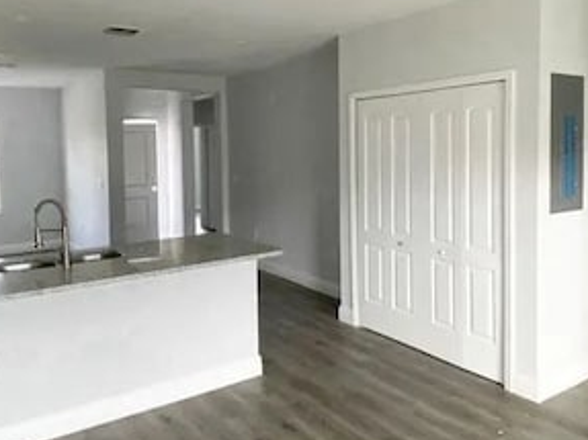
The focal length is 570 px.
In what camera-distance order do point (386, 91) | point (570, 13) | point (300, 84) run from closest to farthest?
point (570, 13) → point (386, 91) → point (300, 84)

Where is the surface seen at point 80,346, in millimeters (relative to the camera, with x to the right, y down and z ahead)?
(-1201, 703, 3365)

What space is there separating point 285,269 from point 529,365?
359 centimetres

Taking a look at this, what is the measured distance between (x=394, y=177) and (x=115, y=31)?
8.21ft

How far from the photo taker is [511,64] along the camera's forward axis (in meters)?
3.42

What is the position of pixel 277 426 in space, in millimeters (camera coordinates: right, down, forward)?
(-83, 1155, 3352)

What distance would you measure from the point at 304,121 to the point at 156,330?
323cm

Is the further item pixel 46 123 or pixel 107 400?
pixel 46 123

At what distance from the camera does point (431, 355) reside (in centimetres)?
430

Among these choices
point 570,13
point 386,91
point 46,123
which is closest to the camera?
point 570,13

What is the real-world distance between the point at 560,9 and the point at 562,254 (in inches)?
60.2

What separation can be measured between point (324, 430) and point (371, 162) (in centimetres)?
217

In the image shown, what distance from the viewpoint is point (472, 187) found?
3810 mm

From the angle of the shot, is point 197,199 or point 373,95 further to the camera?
point 197,199

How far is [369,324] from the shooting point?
4.91 m

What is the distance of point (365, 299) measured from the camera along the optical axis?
4924mm

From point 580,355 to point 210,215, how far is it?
5666 mm

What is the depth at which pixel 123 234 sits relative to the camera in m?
7.31

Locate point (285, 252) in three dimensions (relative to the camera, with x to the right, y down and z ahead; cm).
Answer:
(-8, 35, 673)

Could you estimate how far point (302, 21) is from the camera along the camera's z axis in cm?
422

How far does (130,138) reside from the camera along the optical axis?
9.22m

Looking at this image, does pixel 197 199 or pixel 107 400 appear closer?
pixel 107 400

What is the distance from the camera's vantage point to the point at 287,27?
14.6 ft
